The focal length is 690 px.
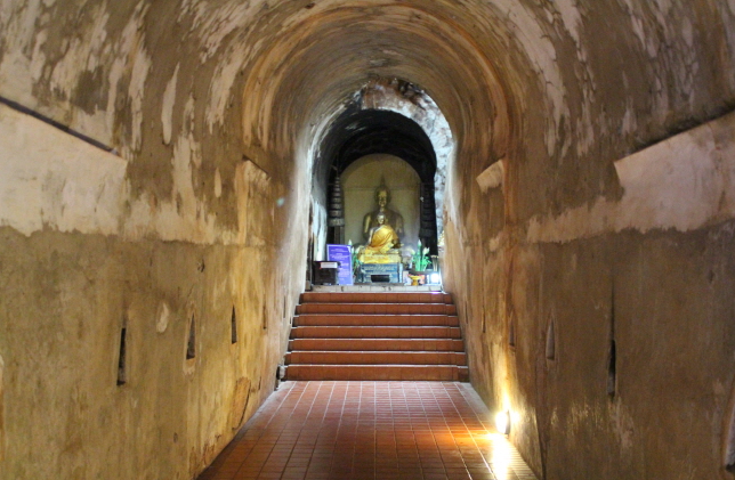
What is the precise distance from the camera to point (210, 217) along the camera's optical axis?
5.04 m

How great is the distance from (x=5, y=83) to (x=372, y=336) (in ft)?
24.1

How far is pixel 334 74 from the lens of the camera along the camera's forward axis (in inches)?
358

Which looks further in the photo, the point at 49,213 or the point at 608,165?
the point at 608,165

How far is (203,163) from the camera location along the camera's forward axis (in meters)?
4.87

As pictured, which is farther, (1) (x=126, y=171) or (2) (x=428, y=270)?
(2) (x=428, y=270)

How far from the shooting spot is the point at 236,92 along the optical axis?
5.71 m

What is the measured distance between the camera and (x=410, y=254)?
1841cm

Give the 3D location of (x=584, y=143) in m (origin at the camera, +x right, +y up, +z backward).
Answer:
(1.18, 0.53, -3.75)

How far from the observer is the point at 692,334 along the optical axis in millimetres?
2493

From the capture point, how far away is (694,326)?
2.48 m

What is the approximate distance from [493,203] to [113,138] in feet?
13.2

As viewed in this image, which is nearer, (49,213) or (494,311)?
(49,213)

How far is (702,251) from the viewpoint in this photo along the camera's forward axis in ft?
7.94

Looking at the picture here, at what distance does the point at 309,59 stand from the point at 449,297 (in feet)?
14.1

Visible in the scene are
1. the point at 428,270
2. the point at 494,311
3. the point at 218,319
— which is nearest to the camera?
the point at 218,319

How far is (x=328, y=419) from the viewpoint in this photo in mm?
6476

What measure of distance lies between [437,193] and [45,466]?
1056 cm

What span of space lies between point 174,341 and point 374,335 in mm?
5310

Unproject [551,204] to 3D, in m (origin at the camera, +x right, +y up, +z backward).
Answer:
(1.19, 0.23, -4.45)

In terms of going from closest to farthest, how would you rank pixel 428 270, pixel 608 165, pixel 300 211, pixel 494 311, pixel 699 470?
1. pixel 699 470
2. pixel 608 165
3. pixel 494 311
4. pixel 300 211
5. pixel 428 270

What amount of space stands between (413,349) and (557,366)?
191 inches

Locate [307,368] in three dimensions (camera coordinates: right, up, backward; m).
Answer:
(-0.75, -1.61, -8.60)
